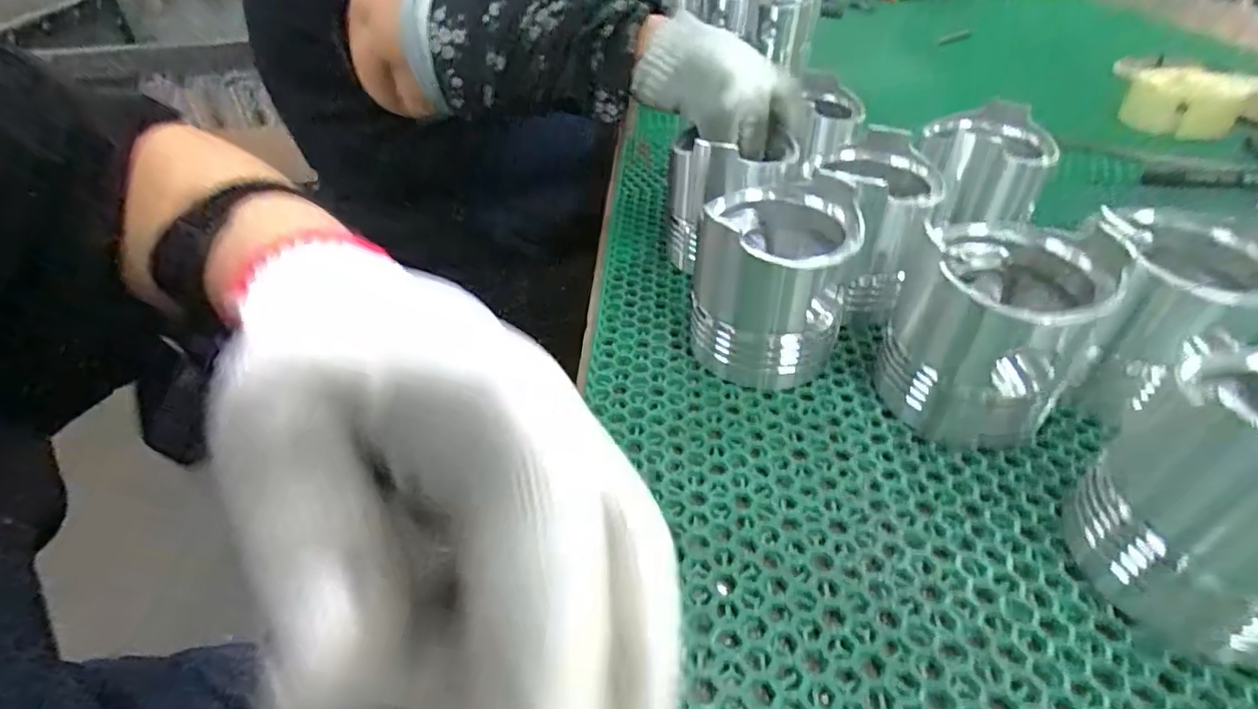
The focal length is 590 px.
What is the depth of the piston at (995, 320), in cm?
30.2
